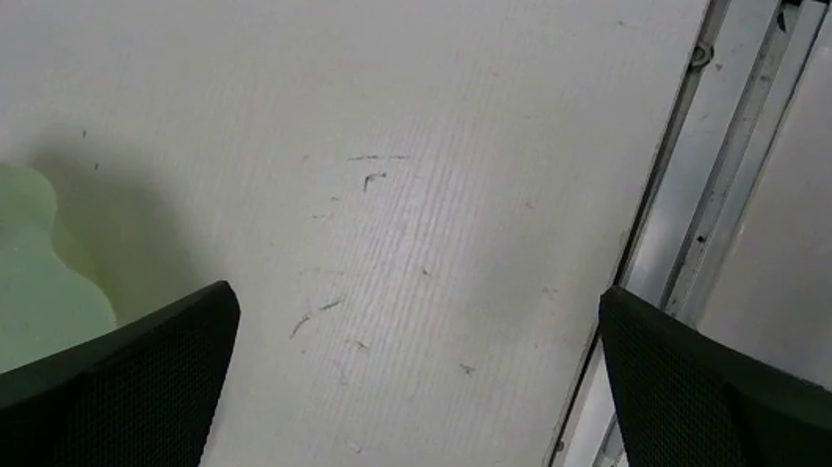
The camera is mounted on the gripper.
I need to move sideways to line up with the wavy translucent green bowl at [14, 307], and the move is 0.21 m left.
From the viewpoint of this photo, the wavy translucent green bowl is 0.31 m away.
